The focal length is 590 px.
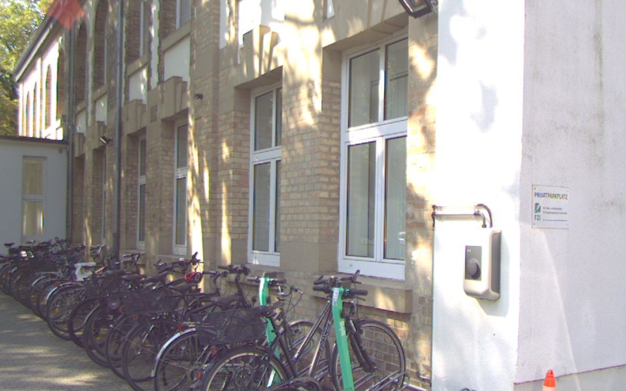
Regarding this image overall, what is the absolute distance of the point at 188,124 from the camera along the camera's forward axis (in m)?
8.91

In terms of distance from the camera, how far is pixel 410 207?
5.01m

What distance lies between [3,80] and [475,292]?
39349 mm

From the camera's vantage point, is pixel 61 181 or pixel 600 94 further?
pixel 61 181

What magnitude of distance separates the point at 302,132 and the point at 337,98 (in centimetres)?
50

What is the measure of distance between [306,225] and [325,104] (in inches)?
49.0

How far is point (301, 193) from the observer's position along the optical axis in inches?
249

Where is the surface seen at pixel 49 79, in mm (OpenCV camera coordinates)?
(-8434, -3557, 18977)

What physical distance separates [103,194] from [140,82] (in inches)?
108

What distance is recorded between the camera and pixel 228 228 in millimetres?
7935

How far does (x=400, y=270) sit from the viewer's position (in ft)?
16.7

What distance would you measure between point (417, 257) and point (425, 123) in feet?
3.43

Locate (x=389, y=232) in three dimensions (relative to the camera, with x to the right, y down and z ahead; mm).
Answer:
(804, 380, 6279)

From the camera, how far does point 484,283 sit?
13.3 ft

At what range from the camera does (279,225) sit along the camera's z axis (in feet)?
21.8

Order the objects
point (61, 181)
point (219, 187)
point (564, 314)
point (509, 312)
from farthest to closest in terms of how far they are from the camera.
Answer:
point (61, 181) → point (219, 187) → point (564, 314) → point (509, 312)

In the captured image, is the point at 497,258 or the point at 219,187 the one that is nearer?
the point at 497,258

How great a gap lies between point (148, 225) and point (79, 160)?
6942 millimetres

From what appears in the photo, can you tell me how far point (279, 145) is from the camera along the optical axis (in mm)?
6736

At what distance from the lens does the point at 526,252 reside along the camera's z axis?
406cm

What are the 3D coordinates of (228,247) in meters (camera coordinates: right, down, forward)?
(-1.15, 0.68, 7.96)

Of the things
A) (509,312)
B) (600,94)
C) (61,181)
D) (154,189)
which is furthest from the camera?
(61,181)

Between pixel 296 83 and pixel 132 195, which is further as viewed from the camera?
pixel 132 195
